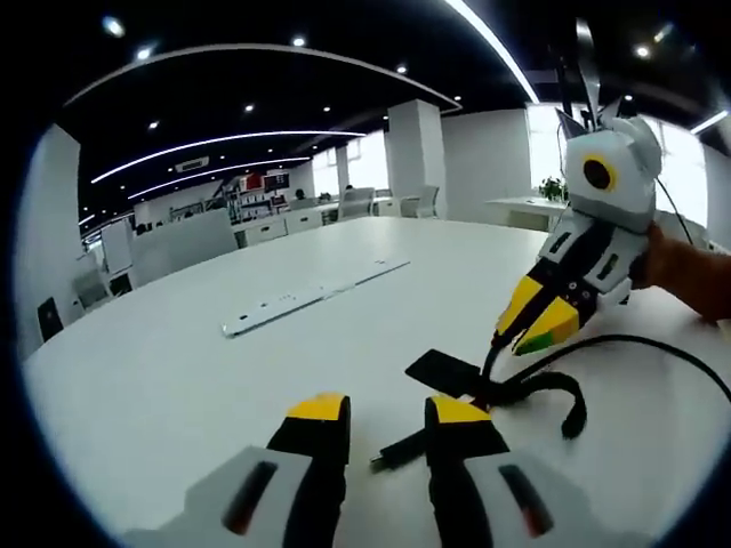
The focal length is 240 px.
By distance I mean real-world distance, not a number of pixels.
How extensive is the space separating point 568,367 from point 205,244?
1.020 m

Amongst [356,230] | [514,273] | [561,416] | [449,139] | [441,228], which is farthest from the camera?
[449,139]

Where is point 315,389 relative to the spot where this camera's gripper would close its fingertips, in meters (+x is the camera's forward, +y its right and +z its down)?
(0.031, -0.044, 0.028)

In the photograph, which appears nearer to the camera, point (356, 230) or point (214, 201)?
point (356, 230)

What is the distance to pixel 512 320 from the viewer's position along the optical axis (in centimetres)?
14.9

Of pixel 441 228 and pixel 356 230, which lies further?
pixel 356 230

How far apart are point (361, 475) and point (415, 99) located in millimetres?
4810

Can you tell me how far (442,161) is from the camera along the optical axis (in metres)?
4.147

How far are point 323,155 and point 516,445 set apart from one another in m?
6.700

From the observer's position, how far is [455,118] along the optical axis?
14.179 feet

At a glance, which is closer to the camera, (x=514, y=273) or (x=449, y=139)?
(x=514, y=273)

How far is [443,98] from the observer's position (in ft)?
11.228

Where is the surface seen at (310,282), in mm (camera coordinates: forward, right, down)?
(354, -108, 3)

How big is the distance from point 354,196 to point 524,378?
2576 mm

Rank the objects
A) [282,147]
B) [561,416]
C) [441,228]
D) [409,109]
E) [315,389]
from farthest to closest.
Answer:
[282,147] → [409,109] → [441,228] → [315,389] → [561,416]

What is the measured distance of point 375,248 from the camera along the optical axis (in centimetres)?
51.0

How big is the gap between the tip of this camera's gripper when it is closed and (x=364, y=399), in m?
0.036

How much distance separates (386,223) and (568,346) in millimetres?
754

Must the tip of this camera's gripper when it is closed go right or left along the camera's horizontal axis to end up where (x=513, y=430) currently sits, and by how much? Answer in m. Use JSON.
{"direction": "right", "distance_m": 0.079}

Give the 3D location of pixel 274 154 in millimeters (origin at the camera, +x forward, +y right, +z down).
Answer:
(5630, -3012, -3558)

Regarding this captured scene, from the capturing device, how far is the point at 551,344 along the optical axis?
12.5 cm

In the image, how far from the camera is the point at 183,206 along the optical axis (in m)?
4.472

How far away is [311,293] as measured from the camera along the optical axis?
1.020 ft

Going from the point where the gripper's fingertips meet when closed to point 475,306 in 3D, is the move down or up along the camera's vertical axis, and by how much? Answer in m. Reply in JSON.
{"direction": "up", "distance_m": 0.023}

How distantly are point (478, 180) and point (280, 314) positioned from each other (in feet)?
17.210

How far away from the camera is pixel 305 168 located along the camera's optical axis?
5.720 meters

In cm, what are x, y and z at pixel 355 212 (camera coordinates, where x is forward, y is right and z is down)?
(257.4, -28.2, -74.8)
